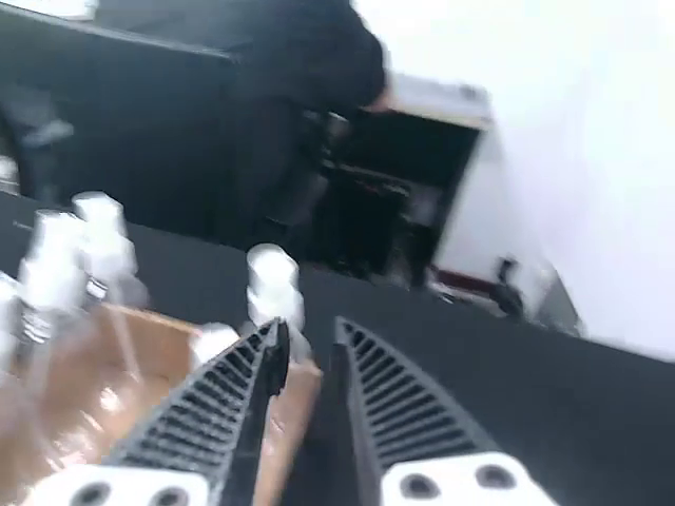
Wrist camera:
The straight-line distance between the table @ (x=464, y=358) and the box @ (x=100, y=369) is 27 cm.
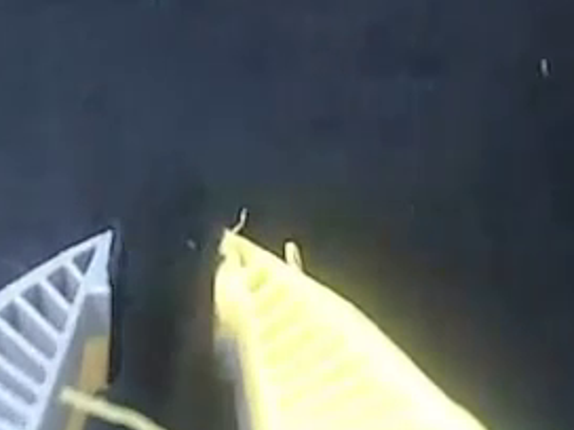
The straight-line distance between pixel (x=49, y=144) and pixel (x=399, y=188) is 5 cm.
